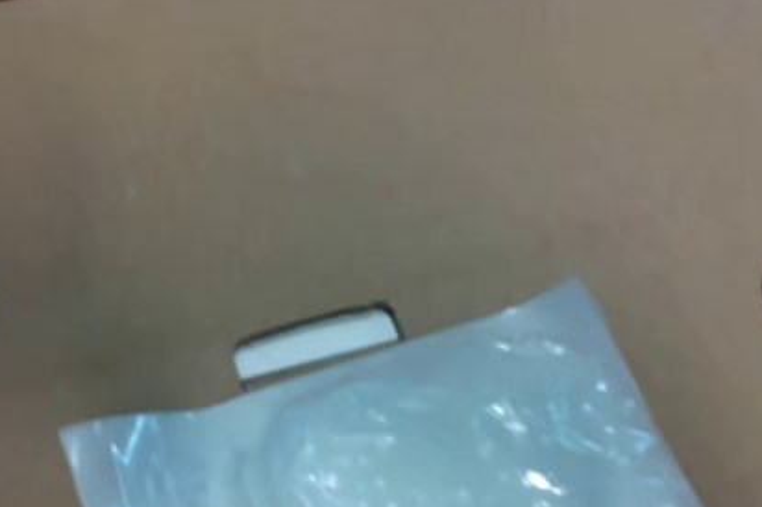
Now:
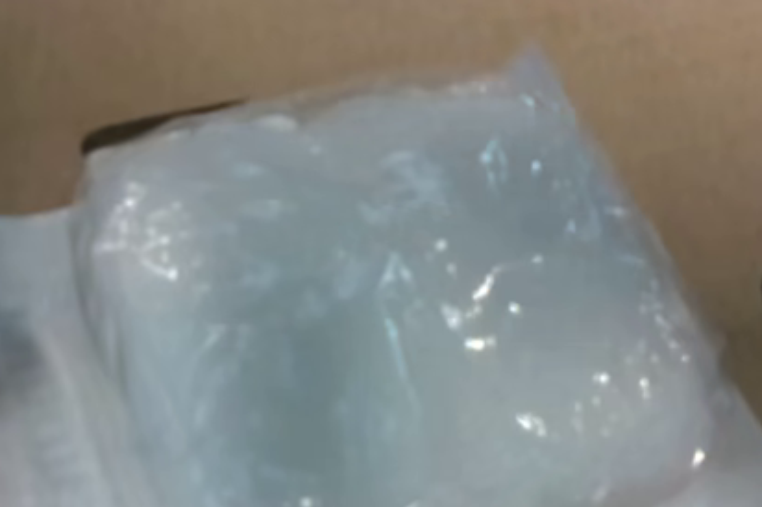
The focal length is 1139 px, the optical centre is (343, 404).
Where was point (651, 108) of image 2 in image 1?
[658, 307]
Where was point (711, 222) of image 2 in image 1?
[703, 403]
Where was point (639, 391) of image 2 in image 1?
out of view
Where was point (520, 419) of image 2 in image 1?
out of view
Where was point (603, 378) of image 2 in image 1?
out of view
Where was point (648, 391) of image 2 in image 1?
out of view
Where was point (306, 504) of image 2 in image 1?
out of view
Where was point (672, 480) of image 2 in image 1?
out of view
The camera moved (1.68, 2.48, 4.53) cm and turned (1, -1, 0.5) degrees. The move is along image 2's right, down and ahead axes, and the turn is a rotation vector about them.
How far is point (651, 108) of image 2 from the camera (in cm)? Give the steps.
Same point in image 1: (658, 307)
Lens distortion: small
With the camera's turn undone = (658, 307) rotated by (-1, 1, -0.5) degrees = (678, 324)
Disparity in y = 324 − 108 = 216 px
Pixels from centre = 324 − 404 = -80 px
Depth = (focal length × move down − pixels from centre × move ahead) ÷ disparity = (1139 × 2.48 − (-80) × 4.53) ÷ 216 = (2824.72 − (-362.4)) ÷ 216 = 3187.12 ÷ 216 = 14.8 cm
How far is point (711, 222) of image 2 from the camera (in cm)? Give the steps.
Same point in image 1: (703, 403)
Lens distortion: small
With the camera's turn undone = (703, 403) rotated by (-1, 1, -0.5) degrees = (725, 420)
Disparity in y = 420 − 222 = 198 px
Pixels from centre = 420 − 404 = 16 px
Depth = (focal length × move down − pixels from centre × move ahead) ÷ disparity = (1139 × 2.48 − 16 × 4.53) ÷ 198 = (2824.72 − 72.48) ÷ 198 = 2752.24 ÷ 198 = 13.9 cm
